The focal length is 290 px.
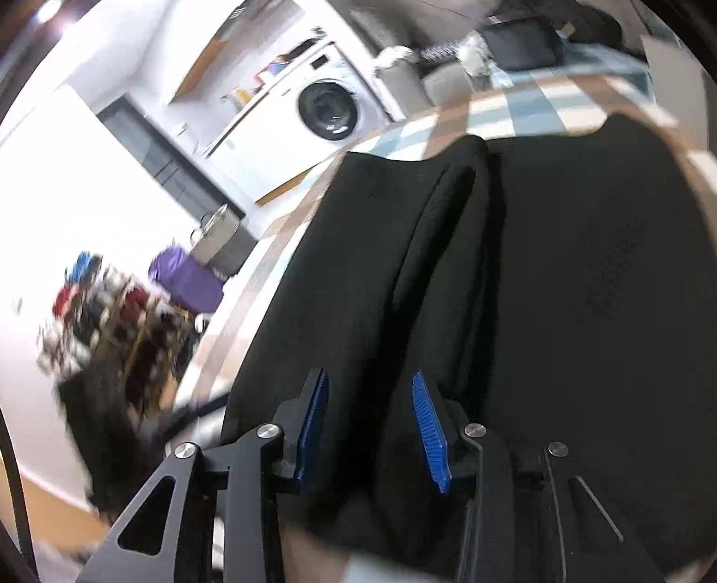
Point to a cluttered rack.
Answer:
(112, 322)

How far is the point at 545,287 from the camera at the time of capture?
136 mm

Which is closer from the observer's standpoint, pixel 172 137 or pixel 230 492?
pixel 230 492

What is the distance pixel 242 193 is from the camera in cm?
291.9

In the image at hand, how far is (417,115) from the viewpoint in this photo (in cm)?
49.0

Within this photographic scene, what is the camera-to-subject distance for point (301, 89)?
1662 millimetres

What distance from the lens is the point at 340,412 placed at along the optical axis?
0.137 meters

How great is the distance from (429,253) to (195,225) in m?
2.139

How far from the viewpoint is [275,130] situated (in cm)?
208.7

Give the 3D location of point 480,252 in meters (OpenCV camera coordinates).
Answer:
(0.076, -0.025, 0.165)

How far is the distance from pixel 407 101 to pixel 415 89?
89 millimetres

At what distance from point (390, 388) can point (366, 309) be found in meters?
0.050

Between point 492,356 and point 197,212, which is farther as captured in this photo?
point 197,212

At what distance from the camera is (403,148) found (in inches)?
15.92

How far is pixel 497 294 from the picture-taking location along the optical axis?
0.152 meters

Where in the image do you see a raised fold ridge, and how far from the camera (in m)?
(444, 248), 0.181 m

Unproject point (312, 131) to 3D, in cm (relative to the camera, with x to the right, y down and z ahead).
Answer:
(-35.7, -121.8, 189.1)

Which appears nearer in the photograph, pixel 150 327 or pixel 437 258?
pixel 437 258

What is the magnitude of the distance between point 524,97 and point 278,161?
2492mm
